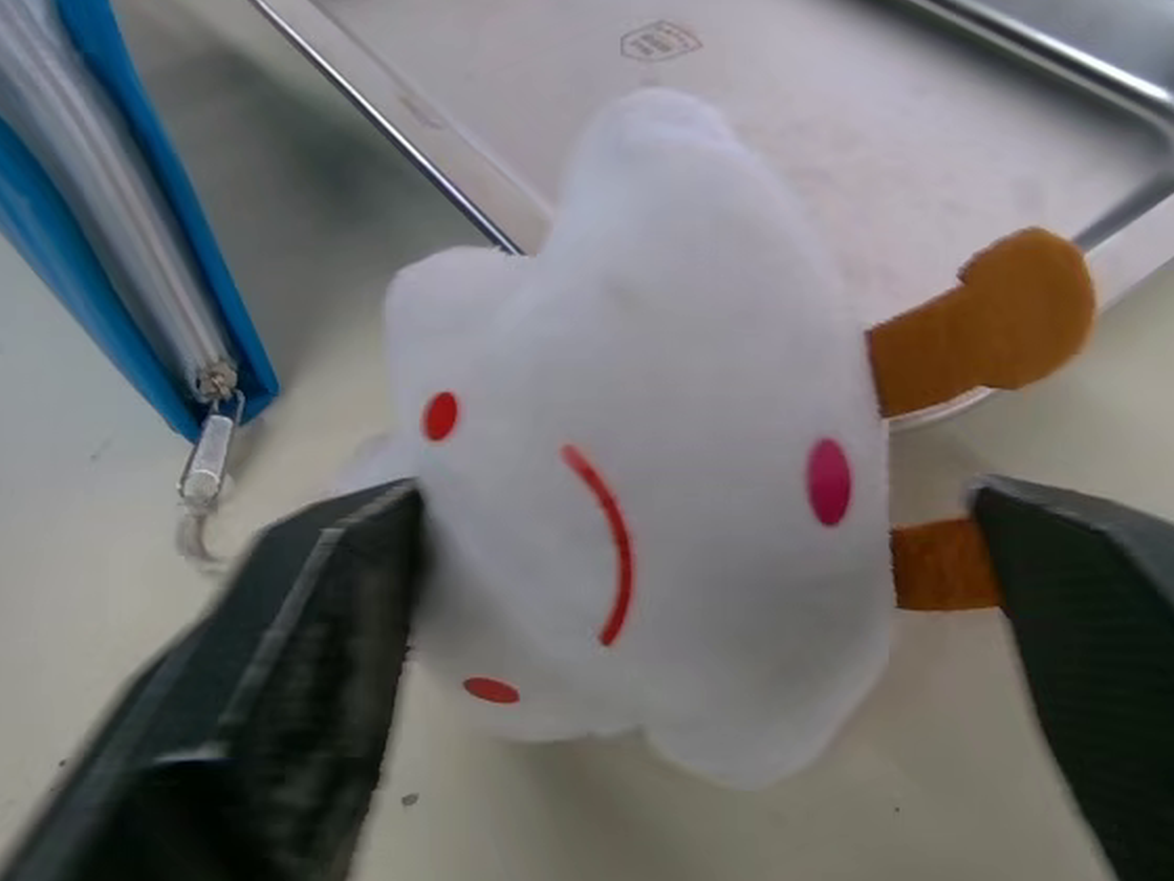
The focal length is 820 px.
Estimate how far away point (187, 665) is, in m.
0.060
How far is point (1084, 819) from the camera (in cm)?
7.7
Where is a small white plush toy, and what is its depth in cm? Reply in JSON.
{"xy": [642, 443], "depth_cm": 8.4}
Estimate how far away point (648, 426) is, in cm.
8.5
